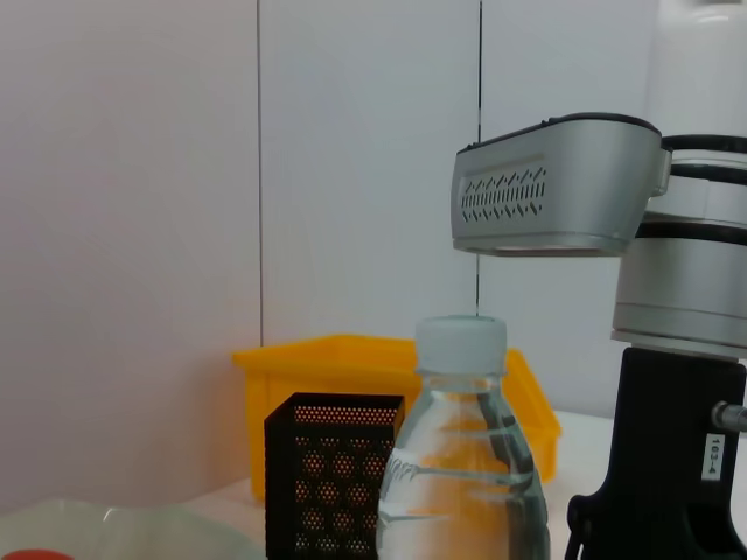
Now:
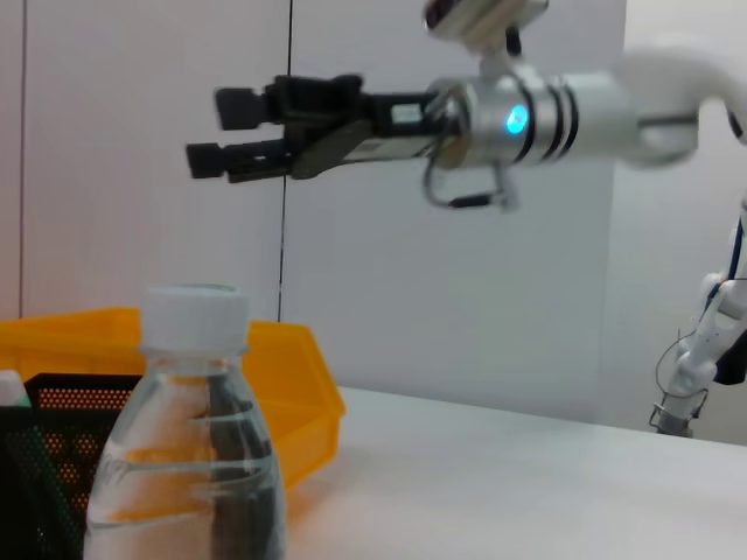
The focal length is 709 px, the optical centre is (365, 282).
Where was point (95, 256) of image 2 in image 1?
[318, 288]
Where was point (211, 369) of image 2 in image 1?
[477, 388]
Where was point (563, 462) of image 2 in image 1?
out of view
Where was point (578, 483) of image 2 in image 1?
out of view
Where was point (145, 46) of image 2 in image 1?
[354, 96]
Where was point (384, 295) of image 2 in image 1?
[586, 316]
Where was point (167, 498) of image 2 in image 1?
[450, 498]
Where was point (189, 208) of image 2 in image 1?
[394, 239]
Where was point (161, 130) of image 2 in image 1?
[369, 170]
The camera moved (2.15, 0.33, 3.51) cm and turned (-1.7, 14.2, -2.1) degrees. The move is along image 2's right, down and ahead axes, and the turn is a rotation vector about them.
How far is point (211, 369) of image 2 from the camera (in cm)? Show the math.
Same point in image 1: (477, 388)
Lens distortion: small
Without the rotation = (477, 388) rotated by (1.7, -14.2, 2.1) degrees = (297, 367)
Disparity in x = 297 - 211 = 86 px
Pixels from centre = 297 - 365 = -68 px
Depth = (focal length * move right - pixels from centre * move ahead) / disparity = (709 * 2.15 - (-68) * 3.51) / 86 = (1524.35 - (-238.68)) / 86 = 1763.03 / 86 = 20.5 cm
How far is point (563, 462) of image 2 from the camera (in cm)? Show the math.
Same point in image 1: out of view, so can't triangulate
Depth ≈ 62.7 cm
